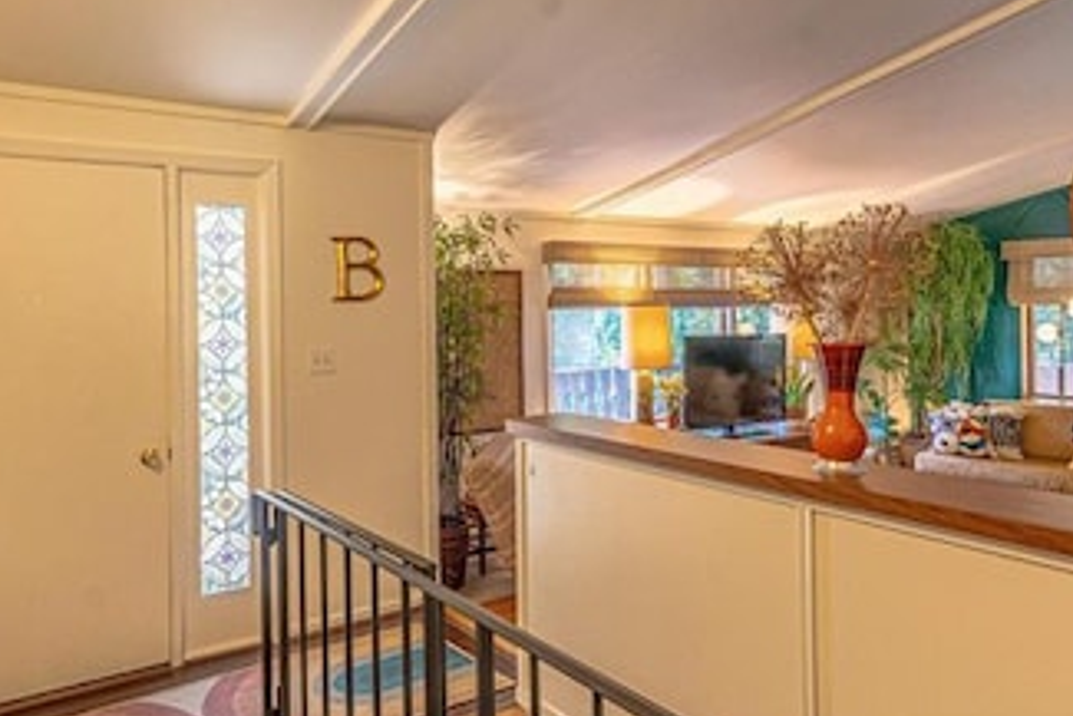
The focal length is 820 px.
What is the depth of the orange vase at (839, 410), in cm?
202.1
